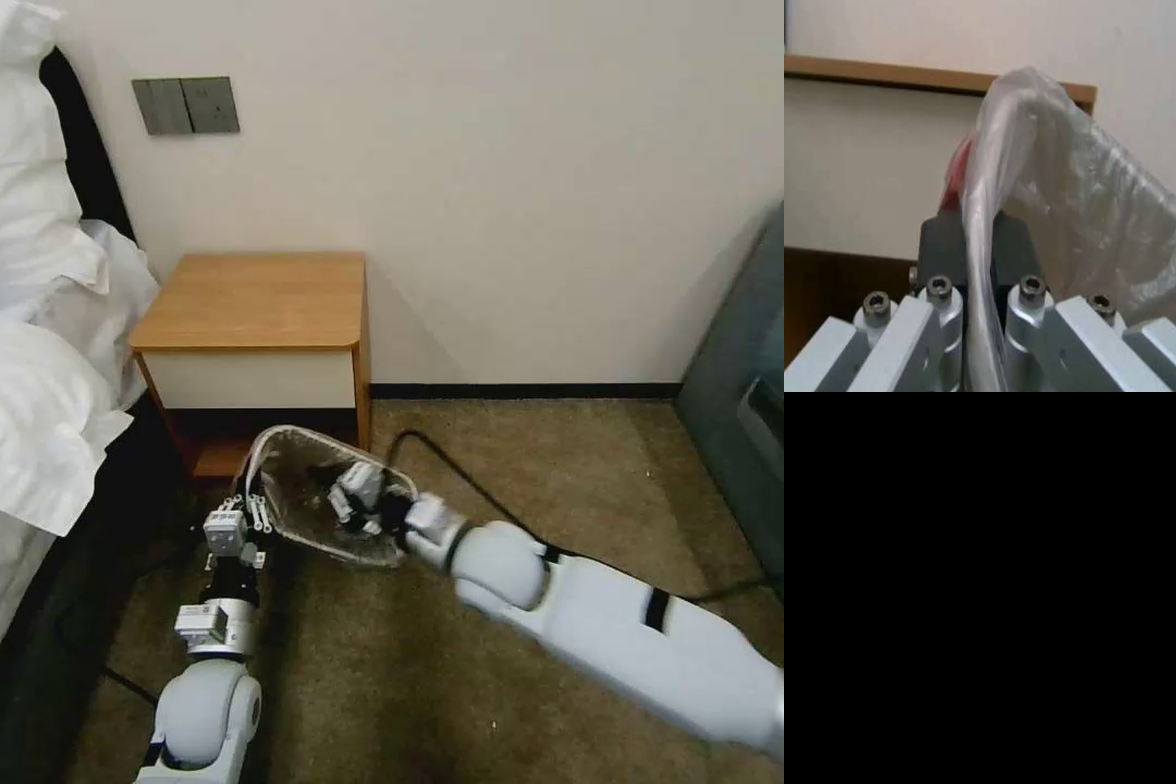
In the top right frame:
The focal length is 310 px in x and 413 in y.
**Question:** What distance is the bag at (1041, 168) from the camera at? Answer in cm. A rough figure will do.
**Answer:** The range from the camera to the bag at (1041, 168) is 16 cm.

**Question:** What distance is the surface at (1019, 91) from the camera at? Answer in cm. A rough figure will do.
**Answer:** The range from the camera to the surface at (1019, 91) is 14 cm.

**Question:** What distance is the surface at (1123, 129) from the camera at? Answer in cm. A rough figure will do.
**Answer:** The range from the camera to the surface at (1123, 129) is 70 cm.

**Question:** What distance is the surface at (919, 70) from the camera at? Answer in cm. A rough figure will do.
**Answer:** The range from the camera to the surface at (919, 70) is 30 cm.

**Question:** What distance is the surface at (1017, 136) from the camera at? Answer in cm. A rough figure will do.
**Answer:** The range from the camera to the surface at (1017, 136) is 14 cm.

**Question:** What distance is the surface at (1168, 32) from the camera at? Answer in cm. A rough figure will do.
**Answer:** The range from the camera to the surface at (1168, 32) is 67 cm.

